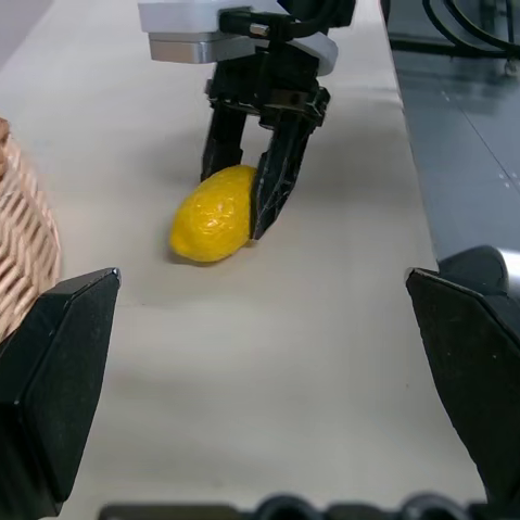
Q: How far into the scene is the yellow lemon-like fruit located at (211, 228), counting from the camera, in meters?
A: 0.238 meters
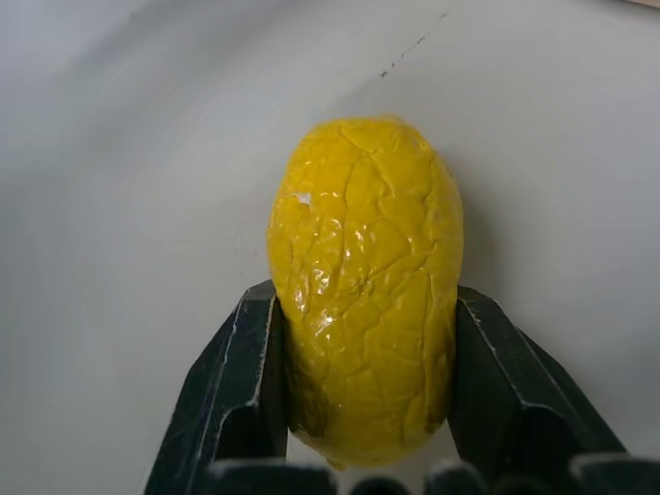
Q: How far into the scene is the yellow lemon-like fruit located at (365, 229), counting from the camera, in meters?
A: 0.072 meters
